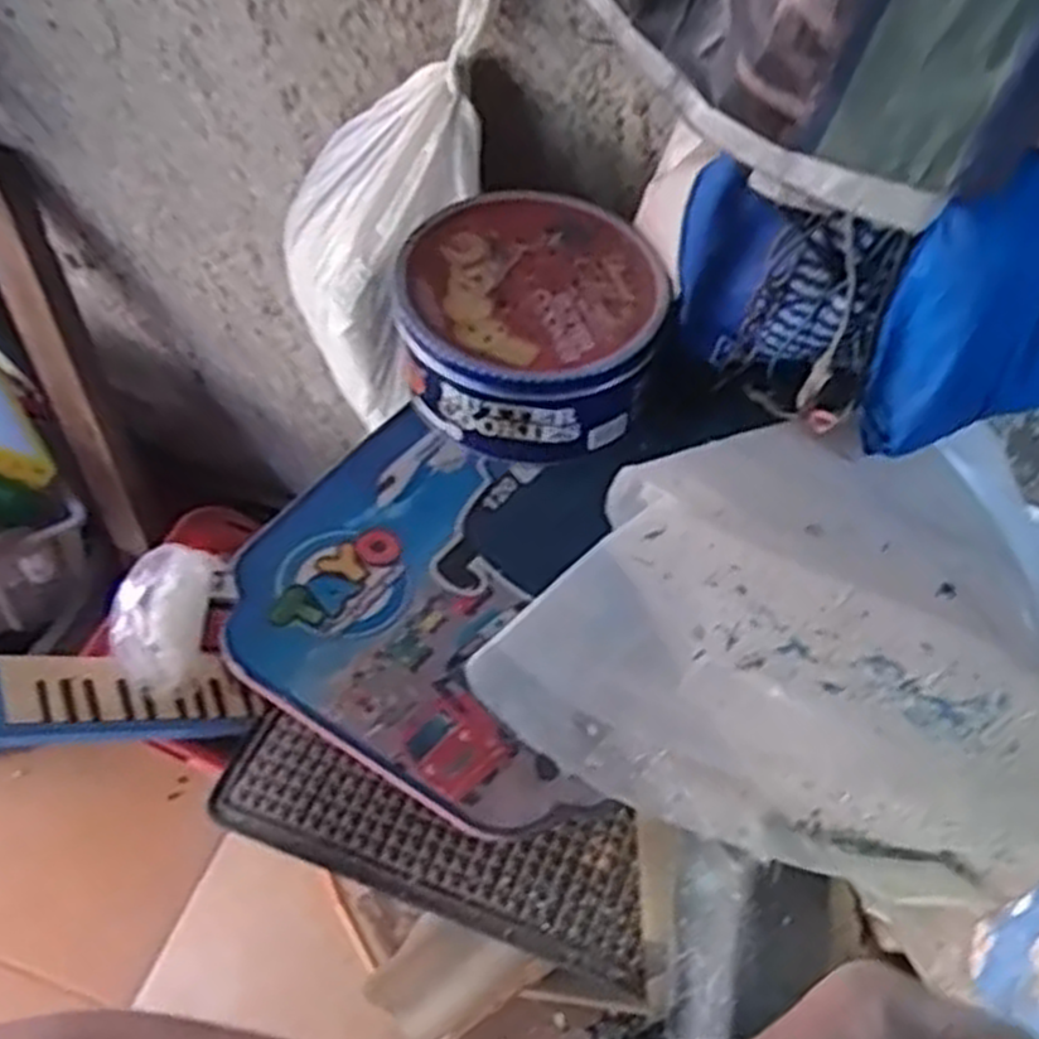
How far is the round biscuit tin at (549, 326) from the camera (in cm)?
72.7
